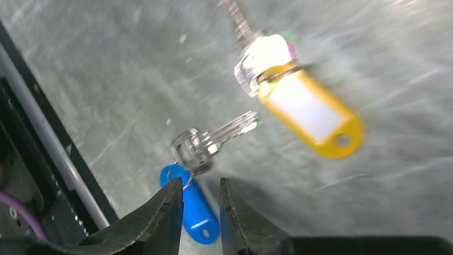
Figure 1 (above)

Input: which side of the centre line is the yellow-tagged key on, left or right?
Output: right
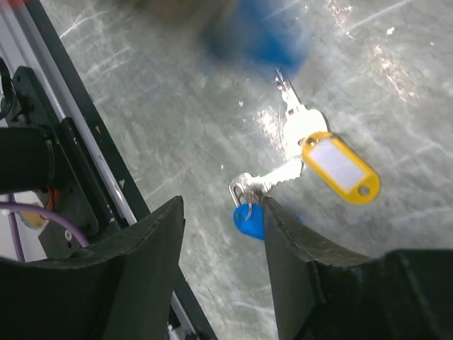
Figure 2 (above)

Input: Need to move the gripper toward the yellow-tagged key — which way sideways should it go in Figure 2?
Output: right
